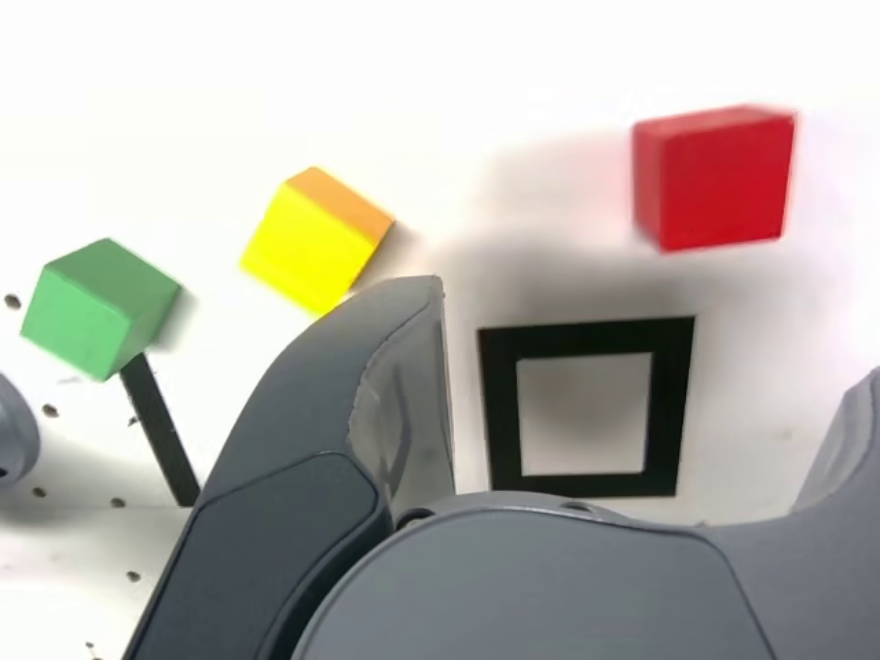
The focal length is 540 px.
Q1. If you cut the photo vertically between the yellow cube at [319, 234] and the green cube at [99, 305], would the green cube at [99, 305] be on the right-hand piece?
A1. no

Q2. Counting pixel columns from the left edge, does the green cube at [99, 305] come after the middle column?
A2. no

